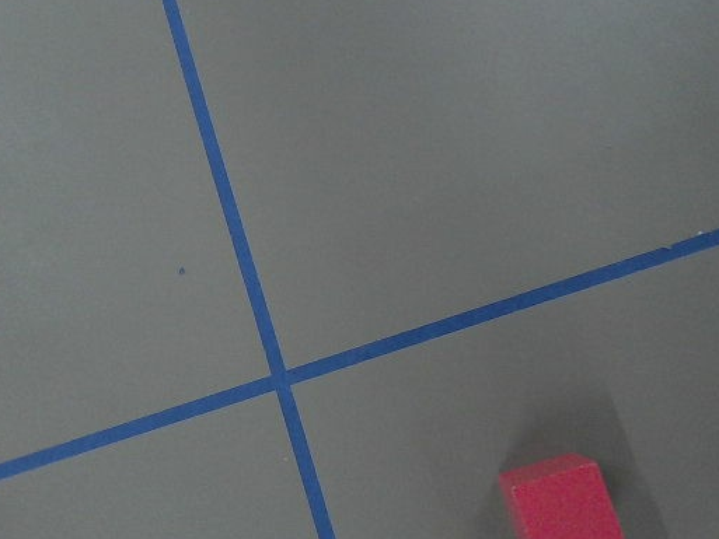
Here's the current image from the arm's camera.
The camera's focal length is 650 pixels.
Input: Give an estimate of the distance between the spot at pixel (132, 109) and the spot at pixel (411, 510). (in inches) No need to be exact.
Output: approx 13in
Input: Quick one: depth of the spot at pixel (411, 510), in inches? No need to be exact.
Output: 16in or so.
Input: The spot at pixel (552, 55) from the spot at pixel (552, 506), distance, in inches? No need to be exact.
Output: My estimate is 12in.
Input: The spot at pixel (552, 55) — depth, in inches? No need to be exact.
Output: About 18in from the camera.
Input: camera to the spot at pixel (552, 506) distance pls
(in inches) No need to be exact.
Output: 14in from the camera.
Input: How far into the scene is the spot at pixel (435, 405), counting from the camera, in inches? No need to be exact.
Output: 17in from the camera.
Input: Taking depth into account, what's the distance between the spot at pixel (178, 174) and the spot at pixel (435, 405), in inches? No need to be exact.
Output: It comes to 9in.
